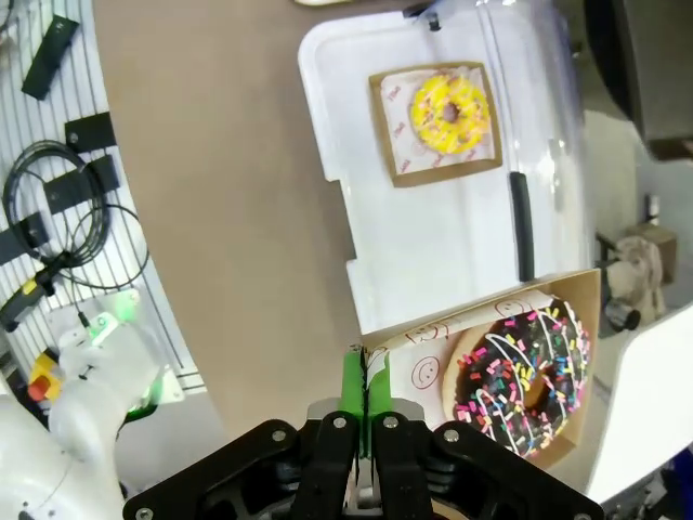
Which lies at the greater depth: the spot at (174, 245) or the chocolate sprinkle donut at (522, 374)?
the spot at (174, 245)
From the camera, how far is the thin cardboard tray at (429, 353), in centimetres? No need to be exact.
16 centimetres
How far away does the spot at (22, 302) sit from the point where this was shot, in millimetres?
557 millimetres
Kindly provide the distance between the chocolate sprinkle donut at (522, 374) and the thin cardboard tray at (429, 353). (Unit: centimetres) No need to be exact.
5 centimetres
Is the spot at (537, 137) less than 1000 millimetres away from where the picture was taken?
yes
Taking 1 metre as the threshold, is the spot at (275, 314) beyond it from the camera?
no
